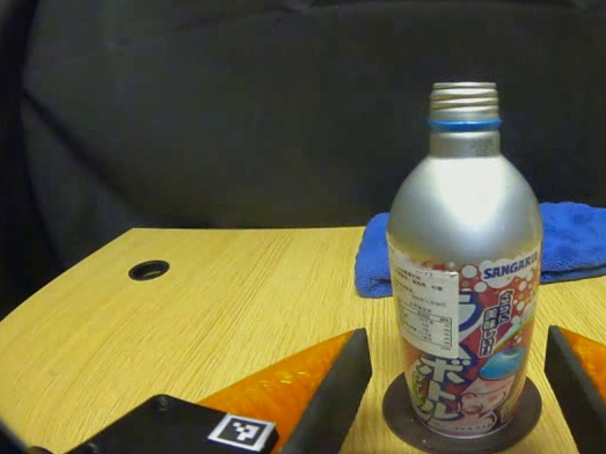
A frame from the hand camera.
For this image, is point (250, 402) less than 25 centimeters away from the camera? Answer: Yes
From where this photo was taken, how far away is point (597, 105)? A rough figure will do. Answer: About 31 centimeters
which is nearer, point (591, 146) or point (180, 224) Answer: Point (591, 146)
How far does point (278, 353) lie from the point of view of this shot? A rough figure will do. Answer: About 26 centimeters
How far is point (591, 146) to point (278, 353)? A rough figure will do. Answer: About 43 centimeters
